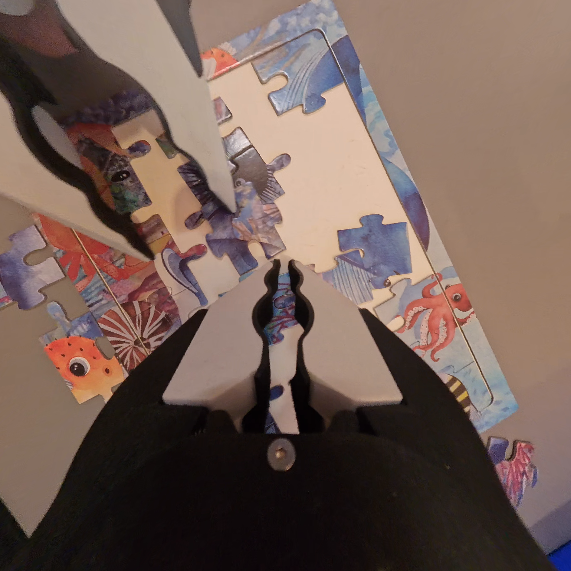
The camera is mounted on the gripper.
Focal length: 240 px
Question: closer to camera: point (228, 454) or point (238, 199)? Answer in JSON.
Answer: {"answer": "point (228, 454)"}

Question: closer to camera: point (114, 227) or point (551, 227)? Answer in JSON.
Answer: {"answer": "point (114, 227)"}

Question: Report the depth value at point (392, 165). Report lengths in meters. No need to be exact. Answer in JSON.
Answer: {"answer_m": 0.16}

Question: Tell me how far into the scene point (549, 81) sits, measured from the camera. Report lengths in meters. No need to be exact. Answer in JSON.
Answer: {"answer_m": 0.16}

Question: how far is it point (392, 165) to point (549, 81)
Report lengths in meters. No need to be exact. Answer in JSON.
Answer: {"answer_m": 0.12}

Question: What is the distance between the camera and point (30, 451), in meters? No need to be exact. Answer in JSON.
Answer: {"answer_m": 0.15}

